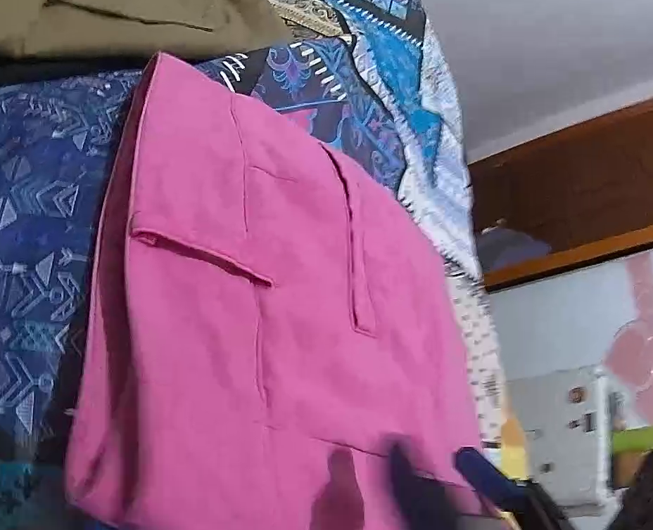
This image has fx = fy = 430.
Prompt: Is the surface at 615,149 located more distant from the camera compared to the surface at 464,214?
Response: yes

Prompt: What is the direct line distance between the surface at 464,214 and the surface at 635,362? Roughly is fine.
Response: 41 inches

Prompt: what depth is the surface at 27,299 at
Roughly is fine.
Response: 4 inches

